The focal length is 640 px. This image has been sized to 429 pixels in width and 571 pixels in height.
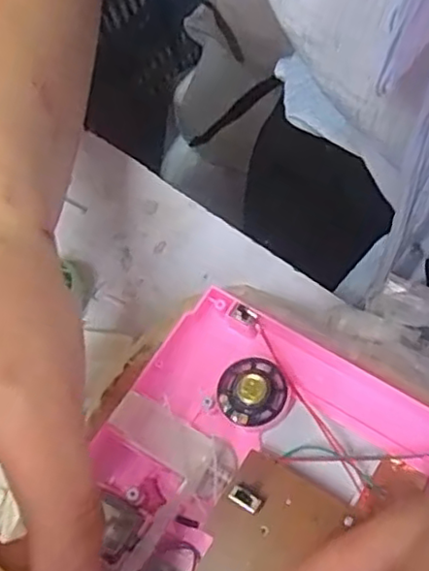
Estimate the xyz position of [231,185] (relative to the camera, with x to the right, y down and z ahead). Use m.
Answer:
(0.026, -0.129, 0.845)

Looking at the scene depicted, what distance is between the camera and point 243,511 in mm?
237

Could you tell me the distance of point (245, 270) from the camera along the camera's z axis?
32.7 cm

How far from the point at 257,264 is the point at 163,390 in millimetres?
90

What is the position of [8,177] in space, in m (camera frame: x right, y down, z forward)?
(-0.062, -0.033, 0.213)

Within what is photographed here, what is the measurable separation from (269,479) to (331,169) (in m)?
0.267

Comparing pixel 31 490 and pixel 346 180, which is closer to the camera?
pixel 31 490

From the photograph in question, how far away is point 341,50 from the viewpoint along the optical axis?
0.876 ft

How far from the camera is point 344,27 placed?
0.850 ft

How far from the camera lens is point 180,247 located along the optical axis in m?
0.339

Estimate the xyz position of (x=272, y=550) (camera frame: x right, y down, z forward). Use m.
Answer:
(0.022, 0.098, 0.230)

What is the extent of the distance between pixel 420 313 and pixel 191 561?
0.443 feet

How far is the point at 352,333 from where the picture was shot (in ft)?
0.883

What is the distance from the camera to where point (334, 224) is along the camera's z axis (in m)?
0.435

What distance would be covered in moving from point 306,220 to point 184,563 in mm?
267

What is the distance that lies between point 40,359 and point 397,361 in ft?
0.486

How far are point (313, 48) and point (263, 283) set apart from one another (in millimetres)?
112

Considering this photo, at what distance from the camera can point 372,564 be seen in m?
0.176

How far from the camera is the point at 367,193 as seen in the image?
425 millimetres
